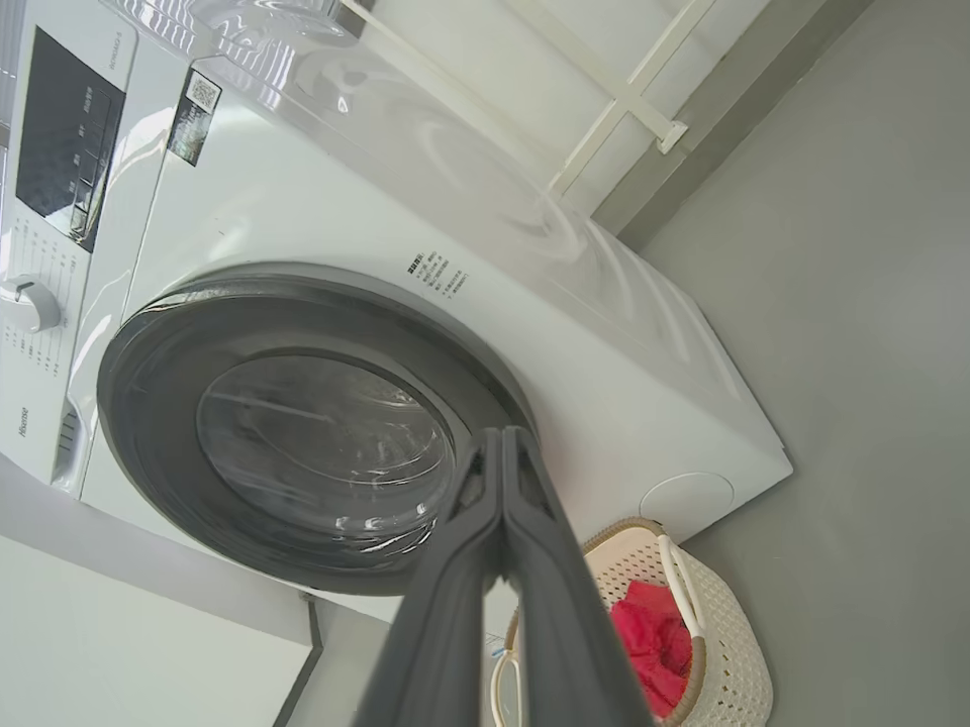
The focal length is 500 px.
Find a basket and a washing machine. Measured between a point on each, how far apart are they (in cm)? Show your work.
Basket: pixel (632, 551), depth ≈ 58.5 cm
Washing machine: pixel (308, 294), depth ≈ 40.1 cm
Gap across the image ≈ 42.3 cm
Depth gap = 58.5 - 40.1 = 18.4 cm
Distance = √(gap across the image² + depth gap²) = √(42.3² + 18.4²) = 46.1 cm
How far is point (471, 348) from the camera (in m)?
0.432
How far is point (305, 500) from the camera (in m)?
0.652
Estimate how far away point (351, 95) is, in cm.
50.7
